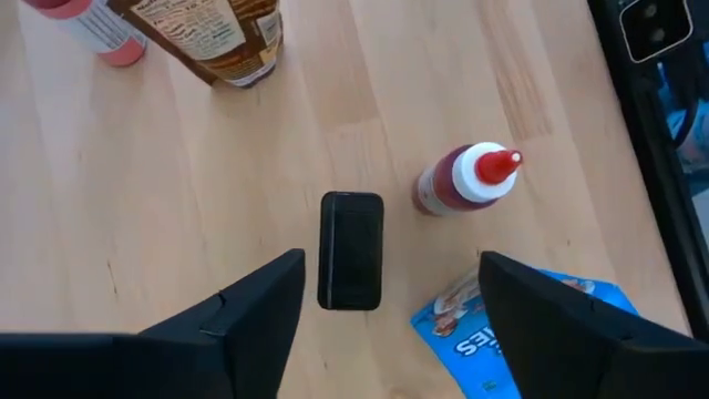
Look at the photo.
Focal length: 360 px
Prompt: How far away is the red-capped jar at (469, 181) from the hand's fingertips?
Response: 7.7 centimetres.

